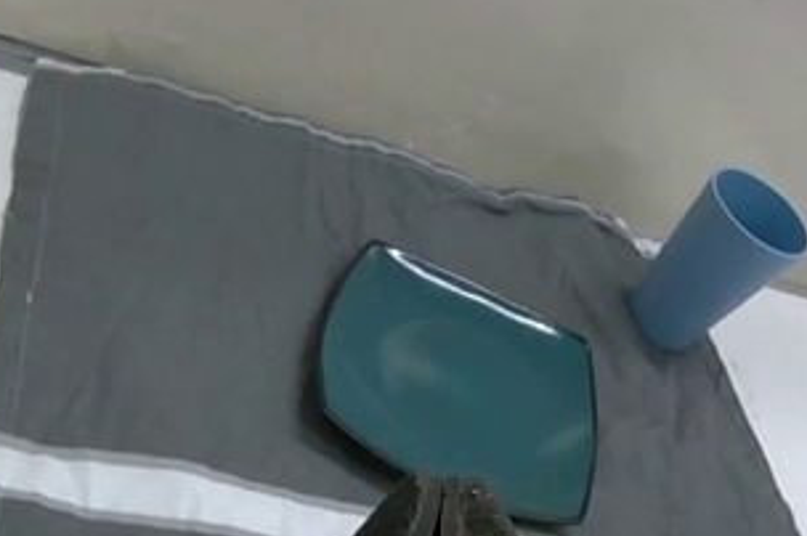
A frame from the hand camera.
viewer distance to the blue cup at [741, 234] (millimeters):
706
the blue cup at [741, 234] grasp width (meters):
0.072
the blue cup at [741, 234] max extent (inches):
5.5
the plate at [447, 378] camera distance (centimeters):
63.1
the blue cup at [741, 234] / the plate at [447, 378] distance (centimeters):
23.3
